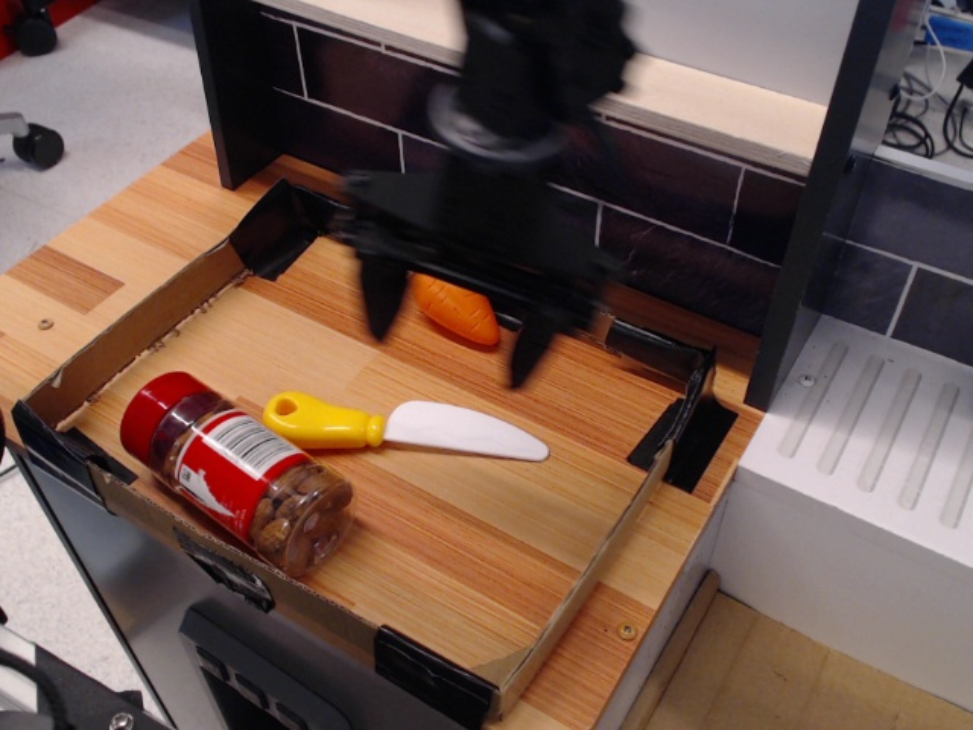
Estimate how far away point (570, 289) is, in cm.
32.0
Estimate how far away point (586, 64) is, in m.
0.26
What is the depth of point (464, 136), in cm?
27.3
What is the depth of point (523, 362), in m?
0.34
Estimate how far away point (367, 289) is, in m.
0.34
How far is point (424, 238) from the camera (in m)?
0.33
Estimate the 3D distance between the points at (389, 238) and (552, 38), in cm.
11.2
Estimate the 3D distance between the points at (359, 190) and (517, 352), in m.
0.08
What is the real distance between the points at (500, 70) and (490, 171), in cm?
3.7
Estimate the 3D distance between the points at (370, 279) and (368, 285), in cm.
0.3
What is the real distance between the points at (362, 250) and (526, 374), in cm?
7.7
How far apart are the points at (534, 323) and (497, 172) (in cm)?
6.2
